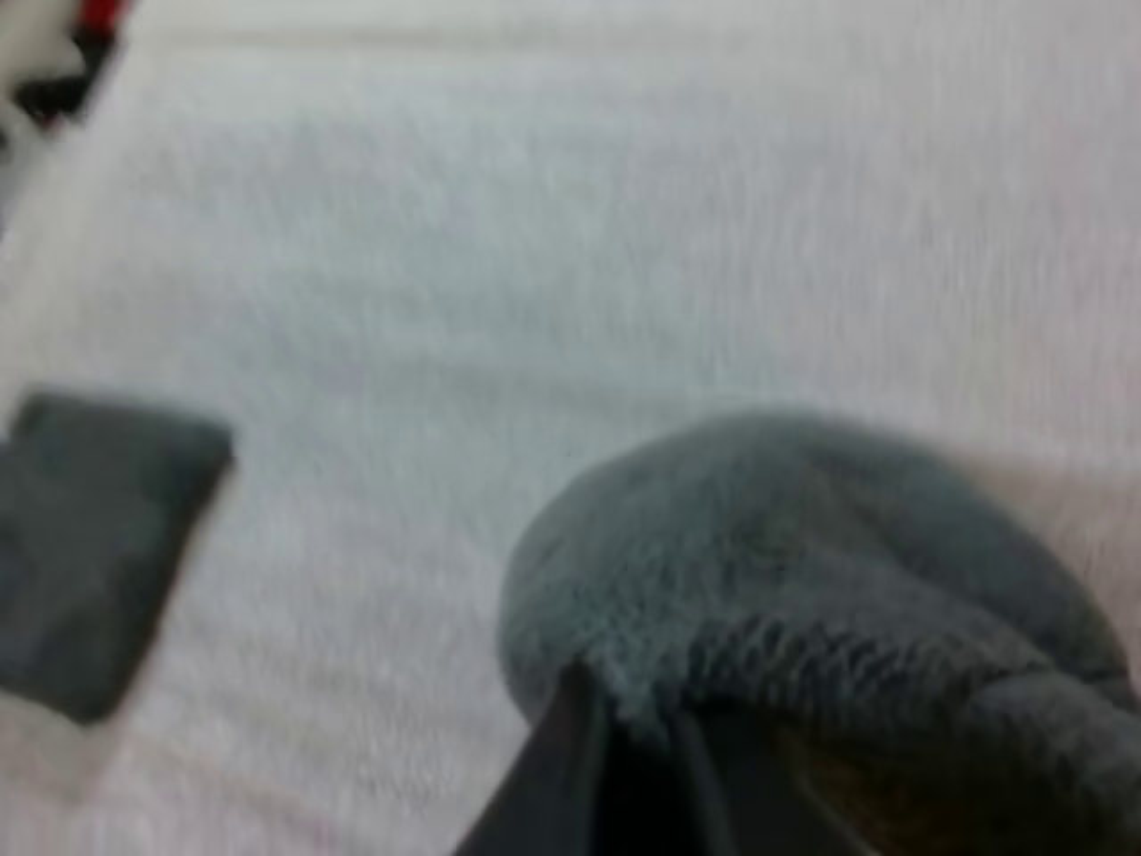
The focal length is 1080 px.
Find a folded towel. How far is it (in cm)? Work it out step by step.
Location: (98, 546)
Endpoints: (10, 690), (135, 406)
Size in the image = √((135 − 10)² + (690 − 406)²) = 310 px
Physical size ≈ 14.0 cm
Depth = focal length × physical size ÷ size in the image = 1080 × 14.0 ÷ 310 = 48.8 cm
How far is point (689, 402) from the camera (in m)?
0.460
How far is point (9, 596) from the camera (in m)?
0.494
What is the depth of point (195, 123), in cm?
60.7
